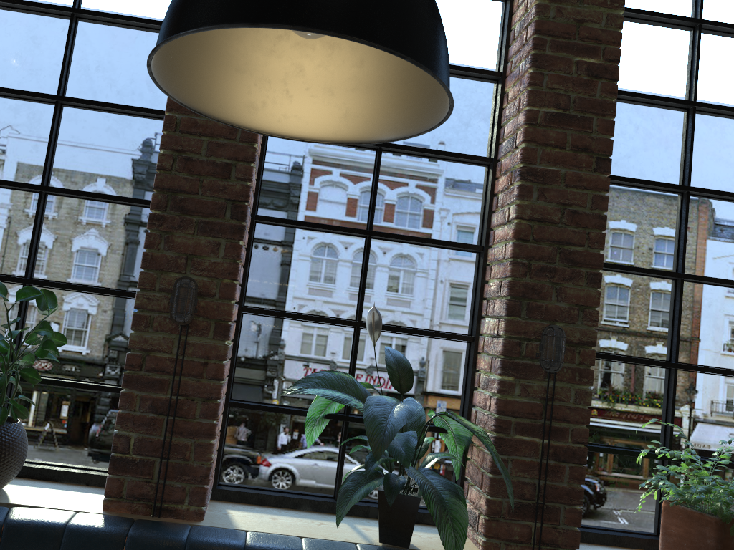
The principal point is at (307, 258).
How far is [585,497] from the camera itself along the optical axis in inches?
92.2

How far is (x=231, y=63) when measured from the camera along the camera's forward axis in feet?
4.25

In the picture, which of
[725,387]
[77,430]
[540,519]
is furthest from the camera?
[725,387]

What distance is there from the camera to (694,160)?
98.2 inches

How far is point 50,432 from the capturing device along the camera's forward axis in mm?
2250

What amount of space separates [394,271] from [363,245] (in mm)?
155

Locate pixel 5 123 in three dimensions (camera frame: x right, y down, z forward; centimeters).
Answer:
(-112, -50, 235)

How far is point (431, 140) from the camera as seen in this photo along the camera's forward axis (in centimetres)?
244

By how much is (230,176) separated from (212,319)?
1.55 feet

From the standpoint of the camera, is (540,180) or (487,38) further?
(487,38)

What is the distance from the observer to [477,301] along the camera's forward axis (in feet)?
7.73

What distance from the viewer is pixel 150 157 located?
2364 millimetres

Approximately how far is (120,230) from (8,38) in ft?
2.79

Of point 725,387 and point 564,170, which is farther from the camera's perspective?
point 725,387

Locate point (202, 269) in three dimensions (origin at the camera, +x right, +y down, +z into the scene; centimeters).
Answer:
(-34, 4, 205)

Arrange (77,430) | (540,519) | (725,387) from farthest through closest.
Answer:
(725,387) > (77,430) > (540,519)

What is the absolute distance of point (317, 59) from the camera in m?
1.34

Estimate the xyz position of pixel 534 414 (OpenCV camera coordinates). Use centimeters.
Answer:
(75, 51, 207)

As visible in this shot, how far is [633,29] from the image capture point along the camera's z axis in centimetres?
253

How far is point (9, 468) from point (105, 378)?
0.43 m

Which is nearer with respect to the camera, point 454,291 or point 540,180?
point 540,180

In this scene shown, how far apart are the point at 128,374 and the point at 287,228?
2.56ft

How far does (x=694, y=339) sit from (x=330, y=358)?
55.2 inches
